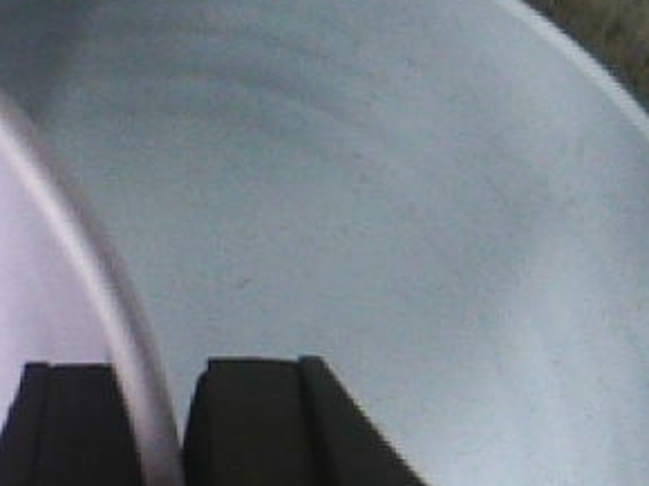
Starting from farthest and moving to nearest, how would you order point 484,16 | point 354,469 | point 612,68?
point 612,68 > point 484,16 > point 354,469

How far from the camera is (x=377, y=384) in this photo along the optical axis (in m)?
0.213

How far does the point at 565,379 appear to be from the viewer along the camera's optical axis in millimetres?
208

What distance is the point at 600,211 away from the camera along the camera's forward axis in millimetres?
203

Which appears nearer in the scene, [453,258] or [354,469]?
[354,469]

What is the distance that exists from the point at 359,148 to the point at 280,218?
20 mm

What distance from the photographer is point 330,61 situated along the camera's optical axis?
214mm

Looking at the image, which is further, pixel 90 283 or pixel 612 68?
pixel 612 68

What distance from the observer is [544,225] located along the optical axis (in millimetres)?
209

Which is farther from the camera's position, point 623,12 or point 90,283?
point 623,12

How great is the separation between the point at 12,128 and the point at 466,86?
0.121 meters

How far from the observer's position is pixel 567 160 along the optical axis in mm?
204

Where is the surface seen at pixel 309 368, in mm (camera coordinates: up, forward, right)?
(-12, 109, -1)

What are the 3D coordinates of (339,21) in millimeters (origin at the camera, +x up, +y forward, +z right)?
(42, 210, 3)

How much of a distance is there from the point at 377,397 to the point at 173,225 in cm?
5.0

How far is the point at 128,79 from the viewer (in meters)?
0.217

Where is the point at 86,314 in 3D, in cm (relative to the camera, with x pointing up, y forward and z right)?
(-0.9, 13.0, -2.8)

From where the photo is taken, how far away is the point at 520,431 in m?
0.209

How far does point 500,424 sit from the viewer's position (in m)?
0.210

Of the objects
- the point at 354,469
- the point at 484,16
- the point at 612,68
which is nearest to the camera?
the point at 354,469

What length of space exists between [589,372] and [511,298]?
1.8 centimetres

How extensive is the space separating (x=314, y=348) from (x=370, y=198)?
0.031 meters
